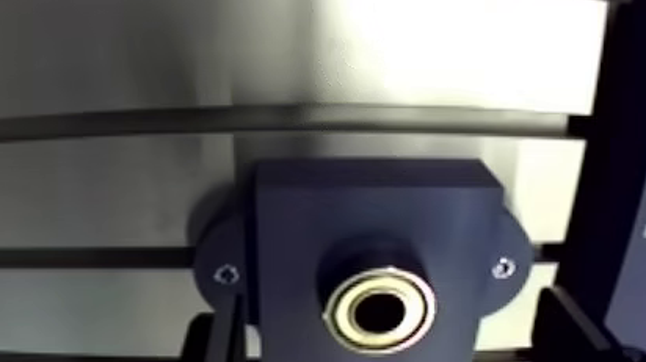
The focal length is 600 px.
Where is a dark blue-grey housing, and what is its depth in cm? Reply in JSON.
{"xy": [362, 212], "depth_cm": 17.5}
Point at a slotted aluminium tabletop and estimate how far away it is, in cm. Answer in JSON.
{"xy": [18, 188], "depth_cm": 19.6}
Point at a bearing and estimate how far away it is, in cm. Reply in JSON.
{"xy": [336, 312], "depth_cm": 18.3}
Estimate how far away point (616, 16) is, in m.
0.170
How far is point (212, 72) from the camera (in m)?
0.179
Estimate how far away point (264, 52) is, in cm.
17.6
